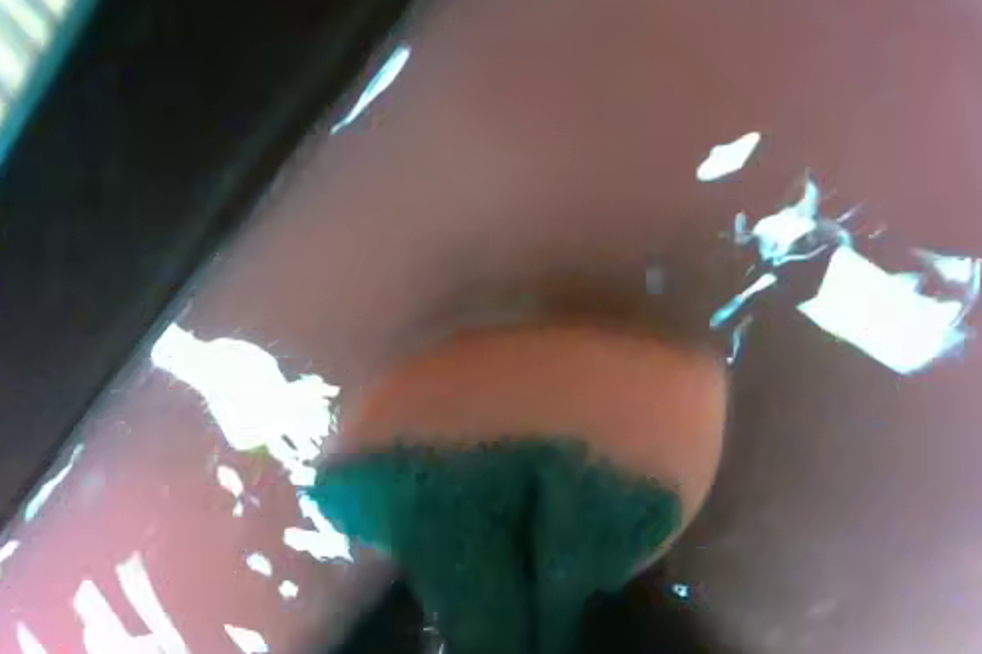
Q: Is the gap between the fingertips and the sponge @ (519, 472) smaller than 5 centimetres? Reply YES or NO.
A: YES
